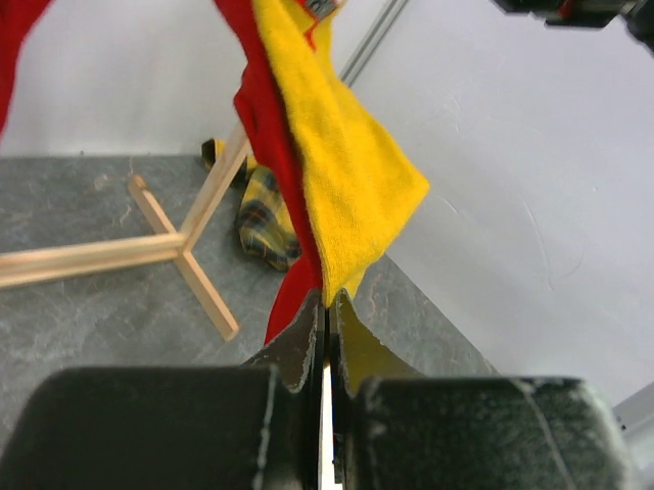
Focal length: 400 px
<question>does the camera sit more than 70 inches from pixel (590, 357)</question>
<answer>No</answer>
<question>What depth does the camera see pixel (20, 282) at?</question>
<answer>14.9 inches</answer>
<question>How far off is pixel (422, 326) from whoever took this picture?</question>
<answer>30.3 inches</answer>
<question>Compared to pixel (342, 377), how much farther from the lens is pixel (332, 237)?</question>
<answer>2.3 inches</answer>
